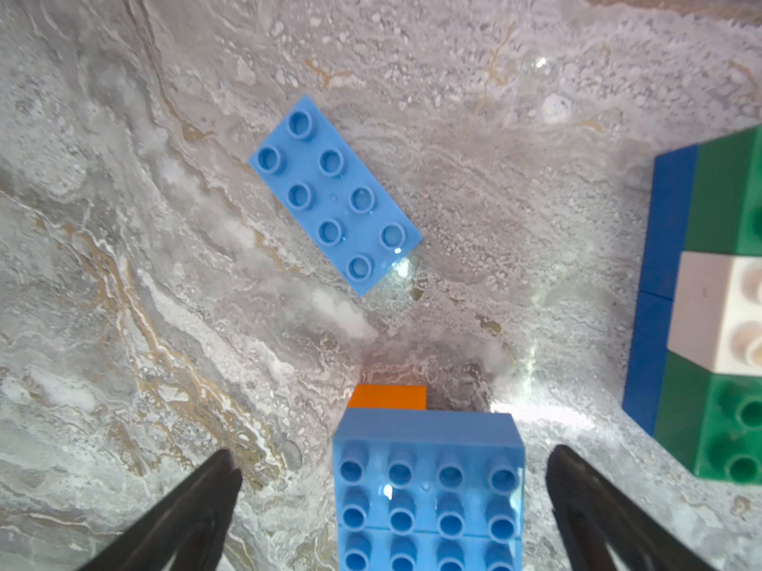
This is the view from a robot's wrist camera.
Horizontally, is the gripper on the left of the loose blue brick at (335, 196)?
Answer:
No
Is the gripper pointing at the blue lego block at (426, 493) with an error of at most 4.5 cm?
Answer:
Yes
In the wrist camera image, which vertical direction is the loose blue brick at (335, 196) from the blue lego block at (426, 493)? Reply with down or up.
Answer:
Up
Assess: does a 2 cm forward motion of the gripper leave the fingertips short of the loose blue brick at (335, 196)?
Answer:
Yes
